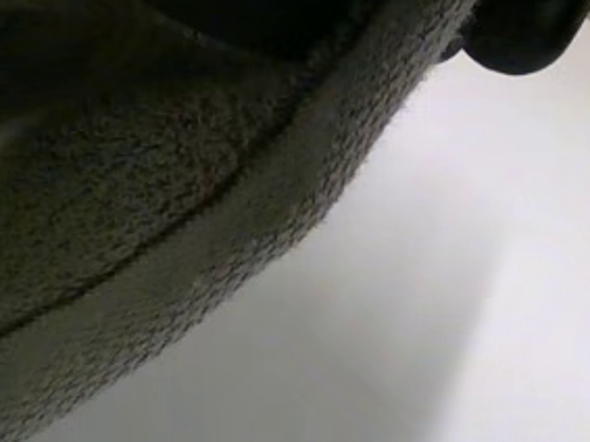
Query: Let me know the depth of the point at (249, 315). Answer in cm. Use a full sentence.
Result: From where the picture was taken, the point at (249, 315) is about 21.8 cm away.
Query: Who's closer to the camera, the point at (507, 174) or the point at (211, 384)? Use a full sentence.
Result: Of the point at (507, 174) and the point at (211, 384), the camera is closer to the point at (211, 384).
Query: the point at (530, 184) or the point at (272, 363) nearer to camera
Use a full sentence.
Result: The nearer to the camera, of the point at (530, 184) and the point at (272, 363), is the point at (272, 363).
Query: What's the distance from my viewpoint to the point at (524, 240)? Answer in cm. Use a full sentence.
Result: The distance between the lens and the point at (524, 240) is 30.4 cm.
Query: Determine the distance from the point at (495, 397) to the point at (211, 384). Answer in cm. Use a full sentence.
Result: The direct distance between the point at (495, 397) and the point at (211, 384) works out to 8.7 cm.
Query: In this photo, does the point at (495, 397) lie less than 20 cm from the point the shot was taken from? (Y/N)
Result: N.
